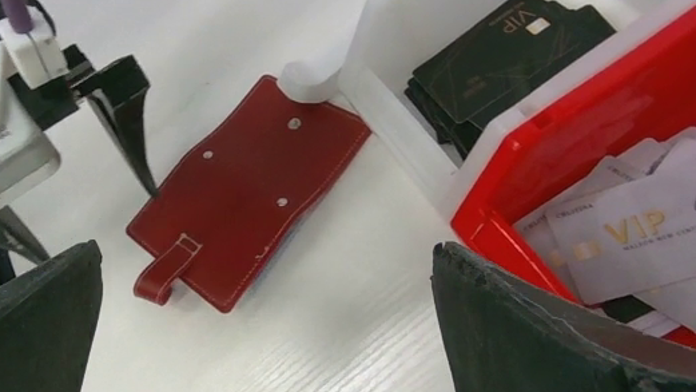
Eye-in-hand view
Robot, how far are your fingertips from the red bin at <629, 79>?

20.0 cm

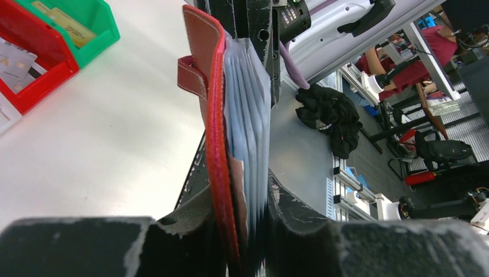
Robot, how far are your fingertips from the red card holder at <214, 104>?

7.5 cm

